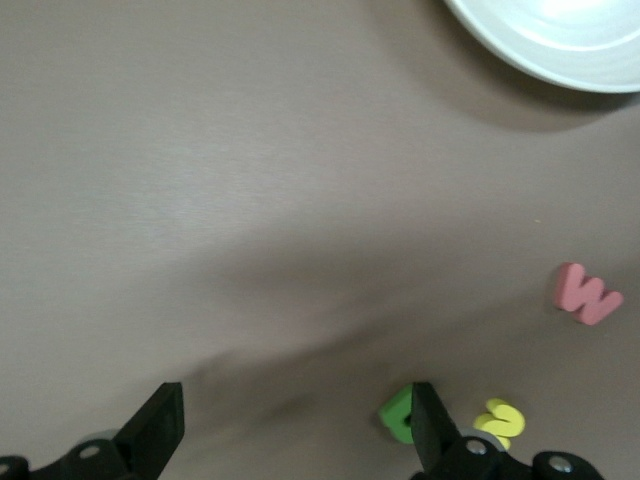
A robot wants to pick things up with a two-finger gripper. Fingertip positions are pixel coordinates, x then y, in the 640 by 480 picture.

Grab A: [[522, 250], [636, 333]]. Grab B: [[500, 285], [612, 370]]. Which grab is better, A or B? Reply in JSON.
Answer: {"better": "A", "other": "misses"}

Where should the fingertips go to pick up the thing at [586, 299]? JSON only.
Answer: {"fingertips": [[556, 332], [600, 260]]}

